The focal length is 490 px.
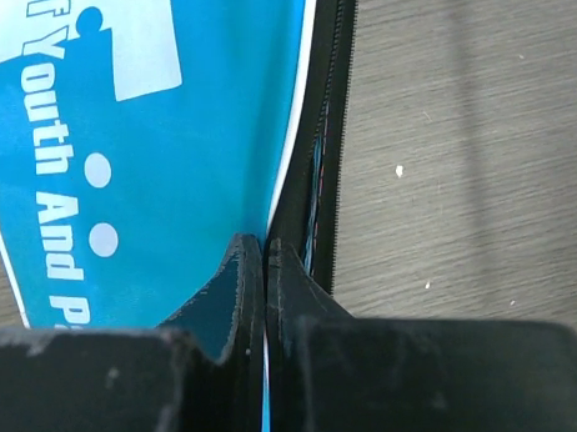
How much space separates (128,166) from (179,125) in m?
0.024

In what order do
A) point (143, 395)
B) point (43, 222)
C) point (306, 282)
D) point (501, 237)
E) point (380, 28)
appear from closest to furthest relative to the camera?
point (143, 395)
point (306, 282)
point (43, 222)
point (380, 28)
point (501, 237)

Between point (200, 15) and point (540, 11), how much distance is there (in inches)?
6.85

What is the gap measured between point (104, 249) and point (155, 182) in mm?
33

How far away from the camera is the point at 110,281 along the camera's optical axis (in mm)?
179

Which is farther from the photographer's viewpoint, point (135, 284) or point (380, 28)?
point (380, 28)

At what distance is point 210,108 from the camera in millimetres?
161

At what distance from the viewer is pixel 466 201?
0.250 m

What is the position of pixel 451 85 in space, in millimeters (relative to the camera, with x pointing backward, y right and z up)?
(-236, 79, 63)

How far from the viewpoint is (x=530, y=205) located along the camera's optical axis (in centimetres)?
25.5

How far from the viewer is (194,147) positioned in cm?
16.4

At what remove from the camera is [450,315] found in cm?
26.1

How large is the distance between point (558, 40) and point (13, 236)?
263 mm

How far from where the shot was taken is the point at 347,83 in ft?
0.752

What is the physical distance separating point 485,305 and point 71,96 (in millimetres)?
222

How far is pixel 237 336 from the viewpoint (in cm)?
7.8

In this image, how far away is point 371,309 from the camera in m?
0.254

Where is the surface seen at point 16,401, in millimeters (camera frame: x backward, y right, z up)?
(-32, -18, -12)

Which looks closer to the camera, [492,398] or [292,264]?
[492,398]

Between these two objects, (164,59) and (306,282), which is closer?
(306,282)

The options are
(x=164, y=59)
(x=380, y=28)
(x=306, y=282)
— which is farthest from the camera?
(x=380, y=28)

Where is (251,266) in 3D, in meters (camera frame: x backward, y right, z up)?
(-0.120, -0.009, -0.012)

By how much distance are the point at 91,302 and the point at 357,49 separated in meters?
0.159
